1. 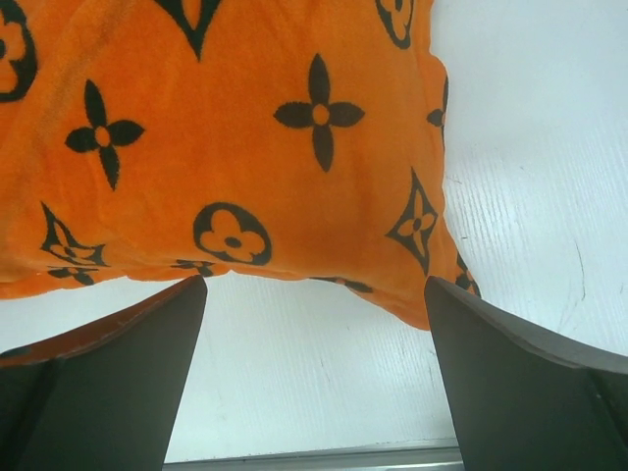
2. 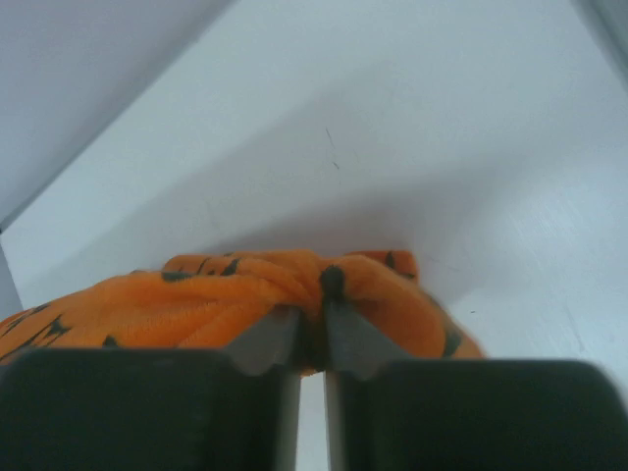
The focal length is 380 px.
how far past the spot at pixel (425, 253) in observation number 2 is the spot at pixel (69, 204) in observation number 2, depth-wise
28.6 centimetres
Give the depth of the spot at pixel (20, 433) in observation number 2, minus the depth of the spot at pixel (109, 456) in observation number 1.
-5.5 centimetres
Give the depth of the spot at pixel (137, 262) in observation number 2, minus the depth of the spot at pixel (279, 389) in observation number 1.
25.5 centimetres
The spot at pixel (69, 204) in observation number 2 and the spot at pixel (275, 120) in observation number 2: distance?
48.0 centimetres
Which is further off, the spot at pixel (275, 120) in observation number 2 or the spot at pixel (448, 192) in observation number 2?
The spot at pixel (275, 120) in observation number 2
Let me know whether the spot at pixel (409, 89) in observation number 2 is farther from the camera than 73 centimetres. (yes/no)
No
